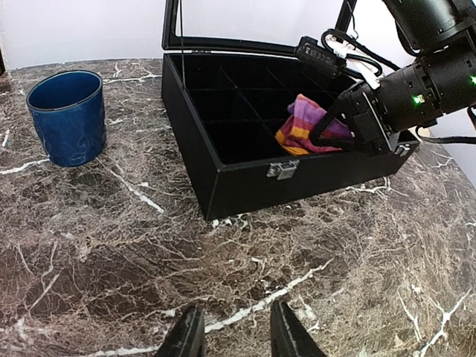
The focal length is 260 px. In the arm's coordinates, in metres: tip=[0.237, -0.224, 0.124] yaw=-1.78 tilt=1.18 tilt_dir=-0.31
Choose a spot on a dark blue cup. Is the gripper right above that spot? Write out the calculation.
Dark blue cup: at (73, 96)
Spot straight below the gripper: (203, 343)
Offset right in the image ≈ -0.190 m
Offset up in the image ≈ 0.234 m
Image right, in the arm's axes = (cos(yaw), sin(yaw)) = (cos(-1.78), sin(-1.78)) = (-0.208, -0.978)
Image up, in the arm's axes = (-sin(yaw), cos(yaw)) = (0.978, -0.208)
Move = offset right × image right + offset up × image up = -0.190 × (-0.208, -0.978) + 0.234 × (0.978, -0.208) = (0.268, 0.137) m
Target = tip + move = (0.237, -0.224) + (0.268, 0.137) = (0.505, -0.087) m
Distance to move = √(0.268² + 0.137²) = 0.301 m
Lined up (within 0.02 m)? 0.301 ≥ 0.02, so no
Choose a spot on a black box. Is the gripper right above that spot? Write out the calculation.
Black box: at (239, 130)
Spot straight below the gripper: (203, 343)
Offset right in the image ≈ 0.026 m
Offset up in the image ≈ 0.234 m
Image right, in the arm's axes = (cos(yaw), sin(yaw)) = (cos(-1.78), sin(-1.78)) = (-0.208, -0.978)
Image up, in the arm's axes = (-sin(yaw), cos(yaw)) = (0.978, -0.208)
Move = offset right × image right + offset up × image up = 0.026 × (-0.208, -0.978) + 0.234 × (0.978, -0.208) = (0.223, -0.074) m
Target = tip + move = (0.237, -0.224) + (0.223, -0.074) = (0.460, -0.298) m
Distance to move = √(0.223² + (-0.074)²) = 0.235 m
Lined up (within 0.02 m)? 0.235 ≥ 0.02, so no
